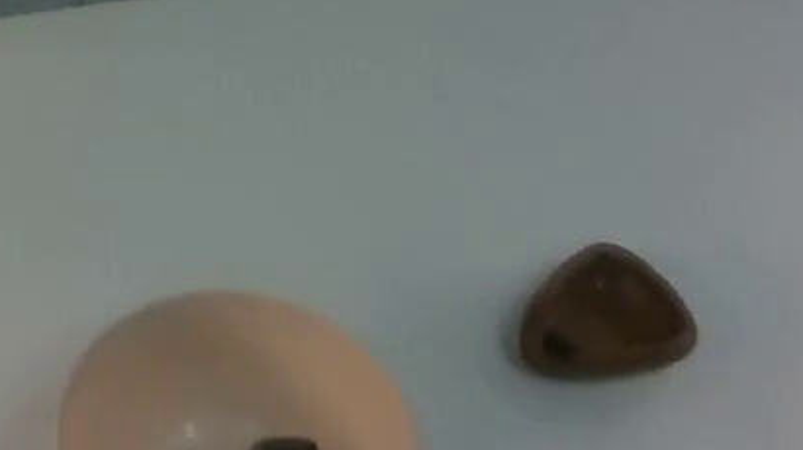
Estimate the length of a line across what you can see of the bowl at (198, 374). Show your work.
Physical size ≈ 14.3 cm
Opposite edges: (59, 441), (416, 437)
Apparent size = √((416 - 59)² + (441 - 437)²) = 357 px
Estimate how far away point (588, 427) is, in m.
0.59
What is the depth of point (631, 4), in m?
0.85
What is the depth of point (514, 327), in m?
0.63
